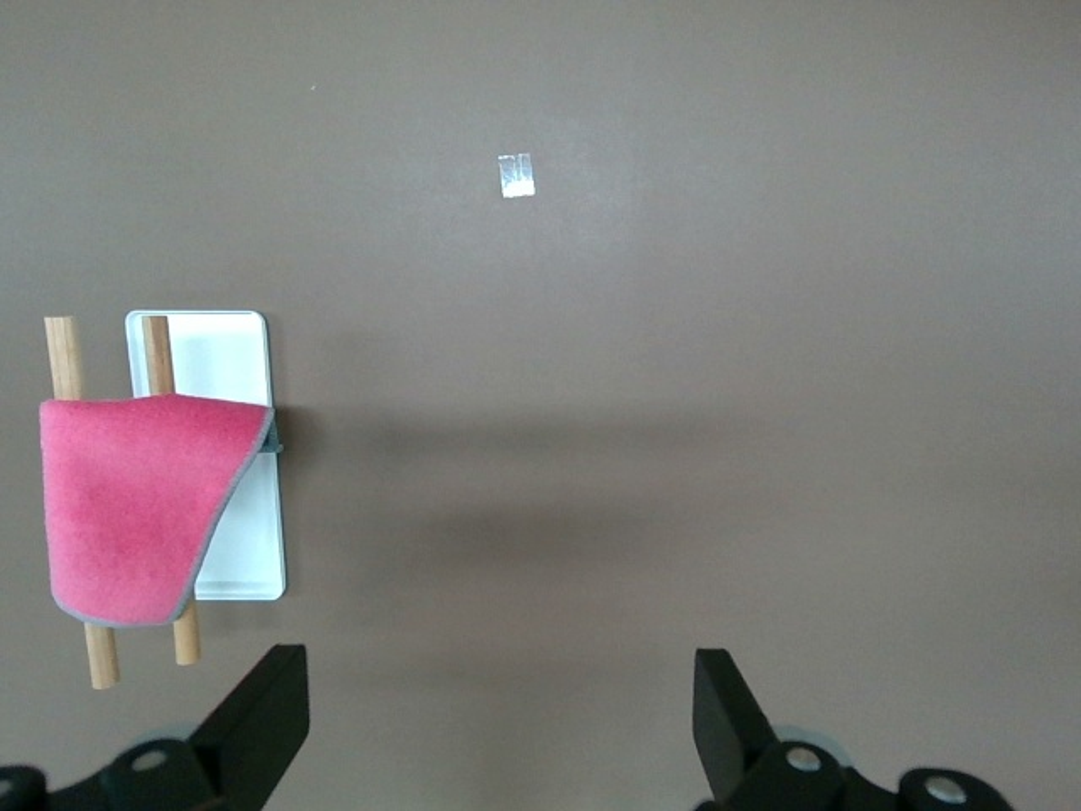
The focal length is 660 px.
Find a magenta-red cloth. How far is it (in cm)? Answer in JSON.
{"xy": [144, 472], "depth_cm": 41.6}
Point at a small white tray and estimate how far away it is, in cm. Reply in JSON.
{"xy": [220, 347], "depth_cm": 52.0}
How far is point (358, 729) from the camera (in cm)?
58.4
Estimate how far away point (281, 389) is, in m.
0.528
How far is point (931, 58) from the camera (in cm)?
48.5
